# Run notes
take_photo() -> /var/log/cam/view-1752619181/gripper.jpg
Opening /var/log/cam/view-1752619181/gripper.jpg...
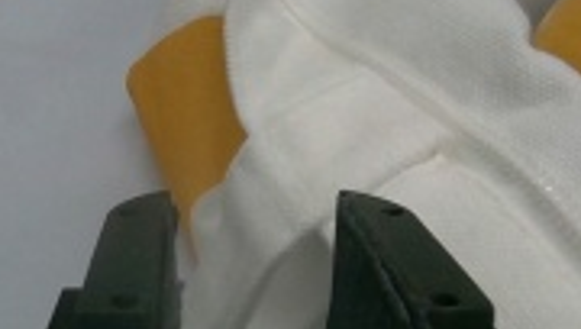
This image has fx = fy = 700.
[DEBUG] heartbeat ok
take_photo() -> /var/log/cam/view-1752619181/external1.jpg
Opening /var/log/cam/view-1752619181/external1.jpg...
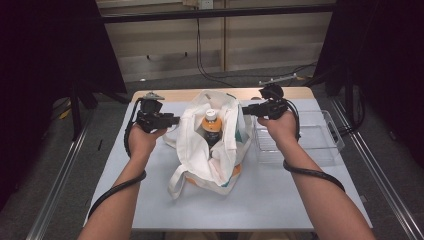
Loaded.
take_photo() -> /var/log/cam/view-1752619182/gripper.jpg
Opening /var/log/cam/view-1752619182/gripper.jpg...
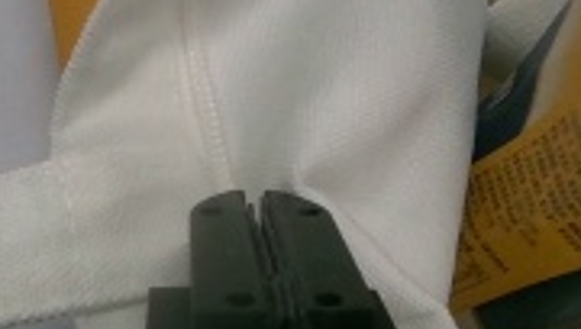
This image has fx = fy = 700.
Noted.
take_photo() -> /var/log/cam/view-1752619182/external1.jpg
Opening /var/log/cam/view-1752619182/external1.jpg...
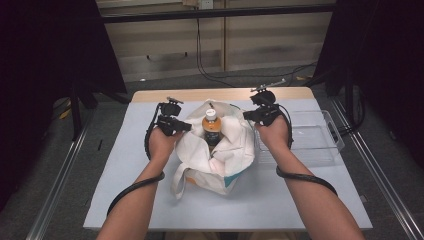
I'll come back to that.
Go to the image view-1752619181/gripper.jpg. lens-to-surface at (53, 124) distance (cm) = 27
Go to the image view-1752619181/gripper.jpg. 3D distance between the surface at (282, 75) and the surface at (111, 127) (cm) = 15
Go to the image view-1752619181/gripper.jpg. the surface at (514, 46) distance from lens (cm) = 12
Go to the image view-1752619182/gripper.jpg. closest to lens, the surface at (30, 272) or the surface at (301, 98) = surface at (30, 272)
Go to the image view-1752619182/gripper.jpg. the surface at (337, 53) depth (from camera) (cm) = 11
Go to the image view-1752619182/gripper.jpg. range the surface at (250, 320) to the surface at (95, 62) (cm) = 6
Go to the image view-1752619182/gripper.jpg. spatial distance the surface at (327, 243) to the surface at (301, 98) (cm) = 3
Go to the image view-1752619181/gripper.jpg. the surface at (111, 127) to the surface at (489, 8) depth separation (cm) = 14
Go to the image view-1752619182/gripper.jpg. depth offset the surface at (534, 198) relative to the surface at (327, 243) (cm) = 3
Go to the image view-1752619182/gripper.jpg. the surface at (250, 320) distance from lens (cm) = 8
